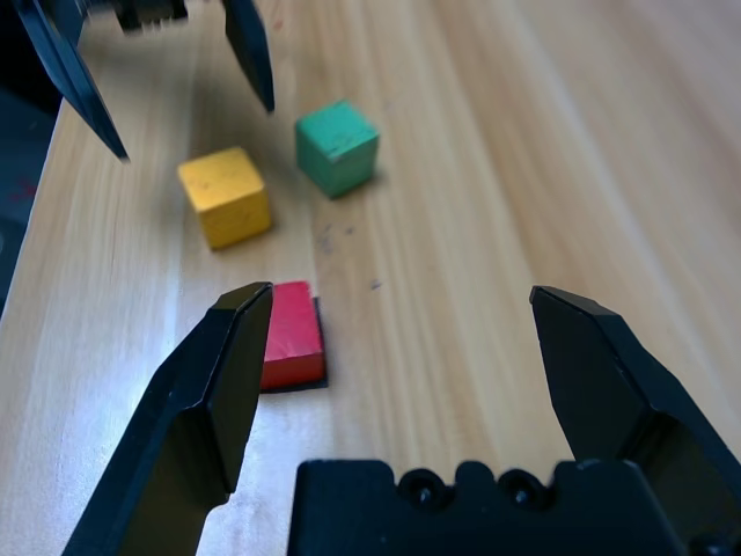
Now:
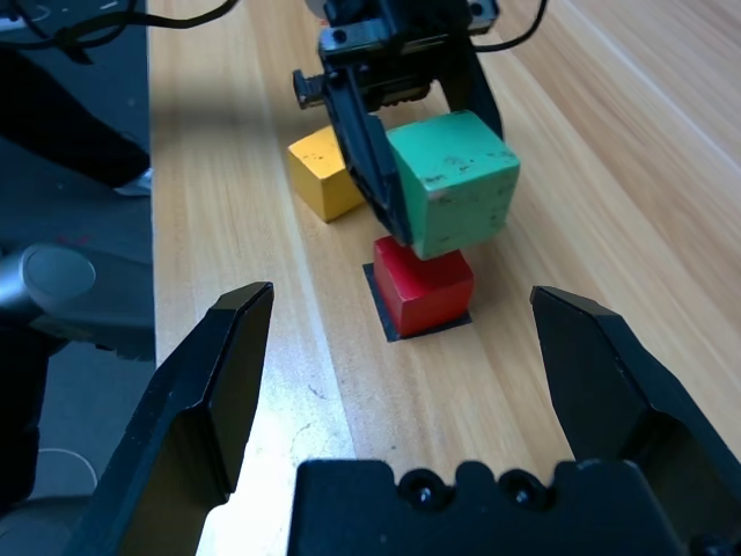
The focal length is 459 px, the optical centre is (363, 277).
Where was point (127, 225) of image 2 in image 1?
hidden
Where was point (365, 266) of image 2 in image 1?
hidden
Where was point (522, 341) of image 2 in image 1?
[371, 412]
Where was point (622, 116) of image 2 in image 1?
[542, 185]
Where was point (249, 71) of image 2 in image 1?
[181, 67]
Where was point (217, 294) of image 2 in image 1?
[74, 312]
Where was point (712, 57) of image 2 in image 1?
[647, 138]
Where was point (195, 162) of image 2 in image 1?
[94, 160]
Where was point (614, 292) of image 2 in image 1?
[475, 375]
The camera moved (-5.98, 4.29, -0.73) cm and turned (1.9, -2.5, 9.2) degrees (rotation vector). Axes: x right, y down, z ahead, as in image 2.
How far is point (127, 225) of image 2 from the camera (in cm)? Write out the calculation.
Match in image 1: hidden, so can't triangulate
Estimated depth ≈ 128.9 cm
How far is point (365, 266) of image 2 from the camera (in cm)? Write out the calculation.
Match in image 1: hidden, so can't triangulate
Estimated depth ≈ 27.8 cm
